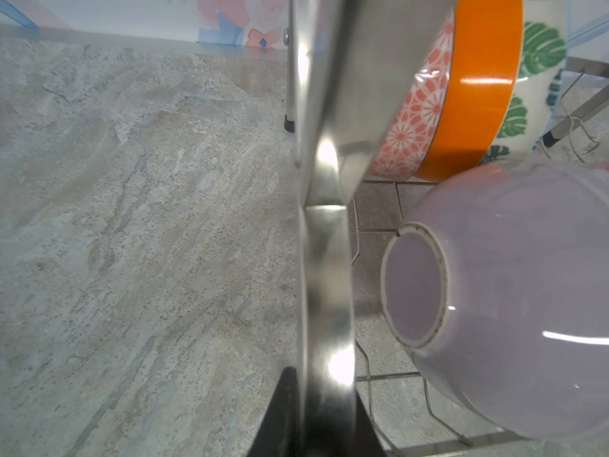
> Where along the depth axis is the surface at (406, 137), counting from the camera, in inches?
Approximately 4.9 in.
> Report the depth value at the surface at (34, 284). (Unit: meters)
Approximately 0.190 m.
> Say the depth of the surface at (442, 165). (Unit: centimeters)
13.8 cm, roughly.
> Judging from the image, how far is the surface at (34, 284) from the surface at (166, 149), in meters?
Looks like 0.131 m.
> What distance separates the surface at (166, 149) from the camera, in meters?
0.238 m from the camera.
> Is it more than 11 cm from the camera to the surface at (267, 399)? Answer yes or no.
Yes.
